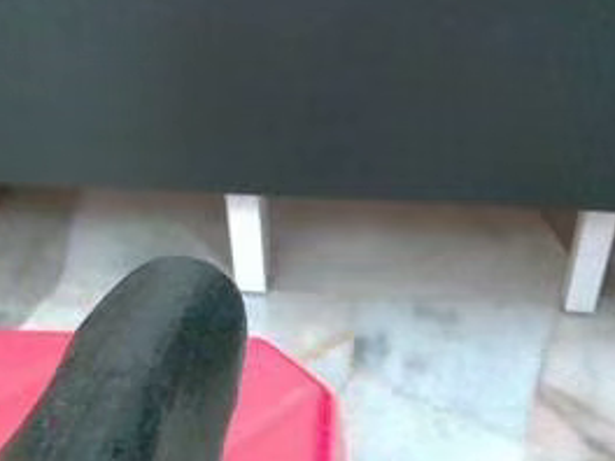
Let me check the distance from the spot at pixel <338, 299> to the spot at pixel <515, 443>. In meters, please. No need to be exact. roughly 0.29 meters
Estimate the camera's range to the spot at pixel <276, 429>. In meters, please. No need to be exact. I'd say 0.44 meters.
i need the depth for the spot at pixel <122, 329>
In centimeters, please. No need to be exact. I'd say 9 centimeters.
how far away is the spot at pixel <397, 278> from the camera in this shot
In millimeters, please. 1187 millimeters.
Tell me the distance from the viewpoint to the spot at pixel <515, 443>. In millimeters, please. Around 978 millimeters.
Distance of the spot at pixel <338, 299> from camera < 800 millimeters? Nope.
